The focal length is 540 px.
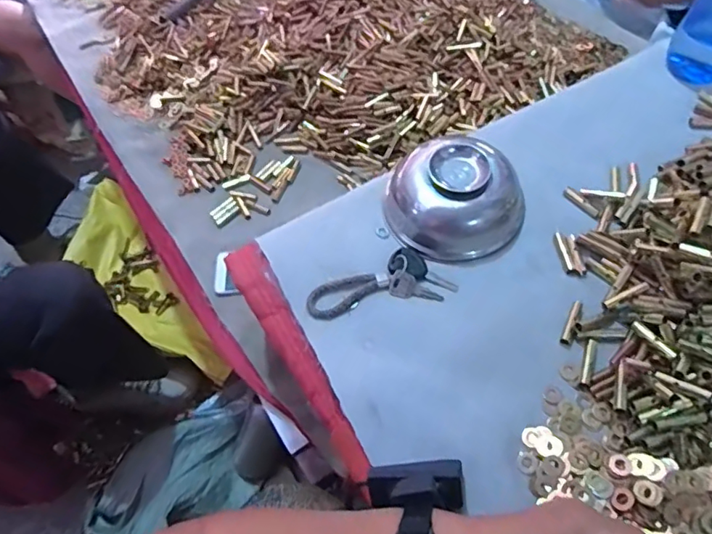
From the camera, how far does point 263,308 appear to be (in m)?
0.513

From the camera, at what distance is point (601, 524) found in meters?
0.325

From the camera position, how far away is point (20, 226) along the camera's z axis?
1.141 m

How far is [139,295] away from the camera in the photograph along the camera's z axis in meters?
1.163

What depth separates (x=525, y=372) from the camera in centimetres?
45.2

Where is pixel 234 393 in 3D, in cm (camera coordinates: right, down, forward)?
(-23.7, 25.0, 106.2)

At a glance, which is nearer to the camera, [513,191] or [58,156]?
[513,191]

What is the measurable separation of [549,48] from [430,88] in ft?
0.886

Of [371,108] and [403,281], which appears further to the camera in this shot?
[371,108]

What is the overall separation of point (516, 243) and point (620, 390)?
170 millimetres

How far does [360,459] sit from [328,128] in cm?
60.3

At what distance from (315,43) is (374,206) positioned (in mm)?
526

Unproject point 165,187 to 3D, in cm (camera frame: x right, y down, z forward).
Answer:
(-29.8, -12.4, 87.5)

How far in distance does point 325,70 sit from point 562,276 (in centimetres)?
59.7

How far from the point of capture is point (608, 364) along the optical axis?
0.448 m

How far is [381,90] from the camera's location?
85.8 cm

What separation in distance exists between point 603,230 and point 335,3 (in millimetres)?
693

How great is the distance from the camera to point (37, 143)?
4.985 ft

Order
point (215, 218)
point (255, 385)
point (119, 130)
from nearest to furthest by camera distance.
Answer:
point (255, 385)
point (215, 218)
point (119, 130)

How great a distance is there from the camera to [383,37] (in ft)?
3.074

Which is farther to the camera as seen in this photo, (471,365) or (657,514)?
(471,365)

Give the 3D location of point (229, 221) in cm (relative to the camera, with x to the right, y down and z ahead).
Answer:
(-18.8, -6.7, 82.7)

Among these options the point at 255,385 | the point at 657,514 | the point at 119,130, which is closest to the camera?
the point at 657,514
